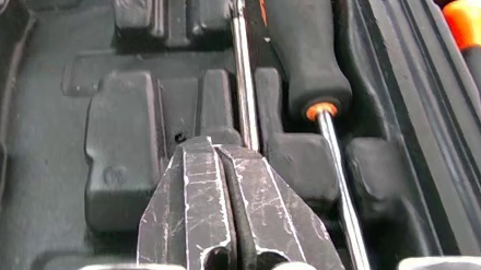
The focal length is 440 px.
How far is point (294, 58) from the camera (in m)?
0.14
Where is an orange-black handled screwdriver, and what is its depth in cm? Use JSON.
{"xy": [304, 25], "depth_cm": 14.3}
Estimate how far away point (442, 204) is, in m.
0.10
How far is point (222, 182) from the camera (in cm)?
7.5
